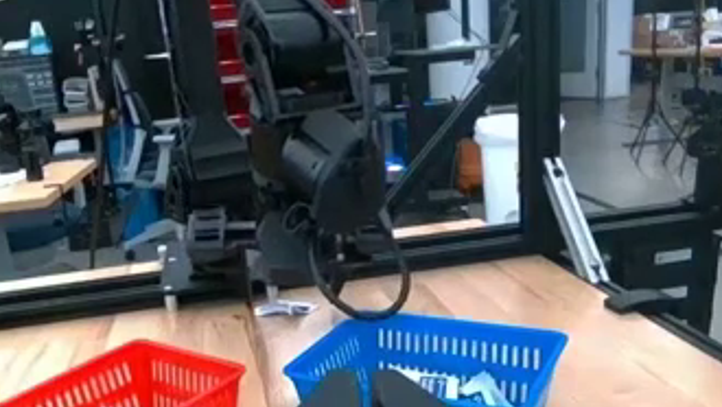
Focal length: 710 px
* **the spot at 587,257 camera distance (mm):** 720
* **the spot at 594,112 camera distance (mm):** 4359
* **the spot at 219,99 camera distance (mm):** 693
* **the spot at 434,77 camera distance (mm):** 3576
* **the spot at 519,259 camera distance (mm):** 795
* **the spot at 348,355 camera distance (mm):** 501
